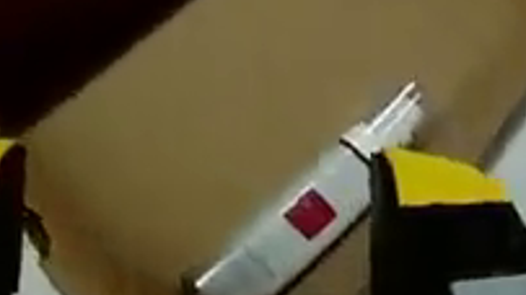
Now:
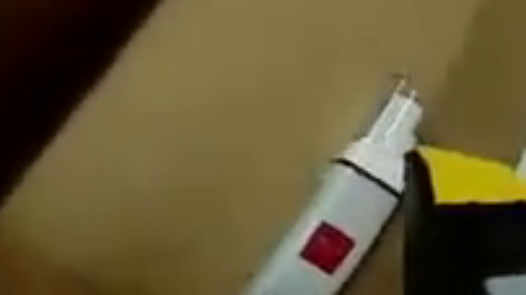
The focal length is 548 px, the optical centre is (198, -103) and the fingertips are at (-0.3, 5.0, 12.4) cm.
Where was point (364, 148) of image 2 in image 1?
[364, 134]
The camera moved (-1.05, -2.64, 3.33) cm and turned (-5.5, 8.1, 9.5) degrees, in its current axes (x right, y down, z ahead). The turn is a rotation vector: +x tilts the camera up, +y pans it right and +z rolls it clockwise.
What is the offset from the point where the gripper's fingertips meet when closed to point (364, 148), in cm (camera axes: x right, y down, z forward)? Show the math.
Match in image 1: (364, 134)
Lens distortion: too large to triangulate
Depth by eye ≈ 17.3 cm
Right of the camera ≈ 5.8 cm
Down from the camera ≈ 8.9 cm
Offset = (right, down, depth) - fingertips = (5.8, 8.9, 17.3) - (-0.3, 5.0, 12.4) = (6.1, 3.9, 4.9) cm
If I closed now, would that point be between the fingertips? no
